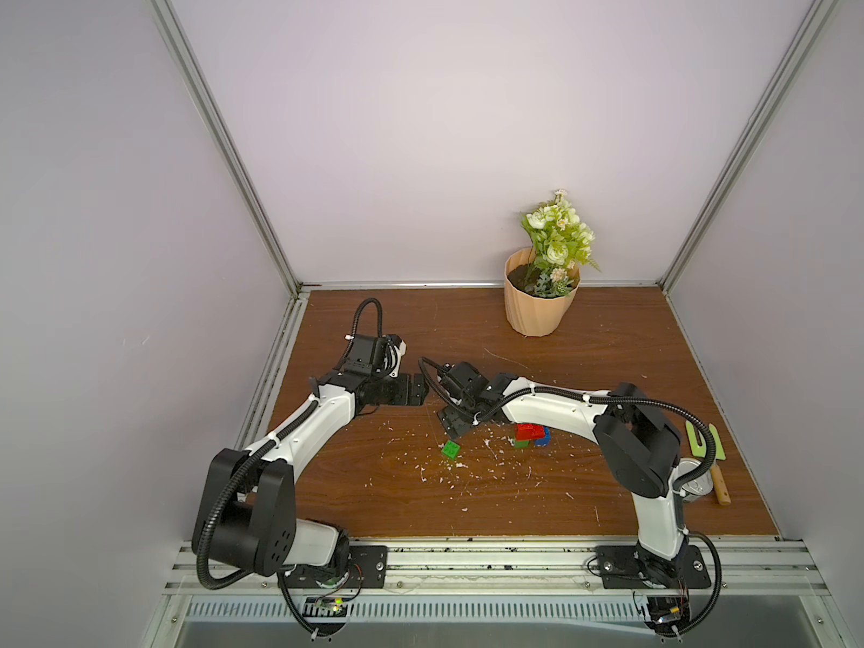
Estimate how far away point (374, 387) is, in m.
0.689
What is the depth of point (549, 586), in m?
0.738
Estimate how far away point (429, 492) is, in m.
0.845
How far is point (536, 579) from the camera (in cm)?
73.8
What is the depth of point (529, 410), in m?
0.608
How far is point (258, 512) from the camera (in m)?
0.429
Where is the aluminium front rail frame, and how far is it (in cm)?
(466, 570), 76.2 cm
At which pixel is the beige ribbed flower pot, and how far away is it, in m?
(530, 315), 1.003 m
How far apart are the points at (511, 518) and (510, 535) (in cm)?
3.2
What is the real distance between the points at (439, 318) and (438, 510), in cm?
52.3
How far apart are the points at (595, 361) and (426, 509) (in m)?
0.574
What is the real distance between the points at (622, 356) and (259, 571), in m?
0.945
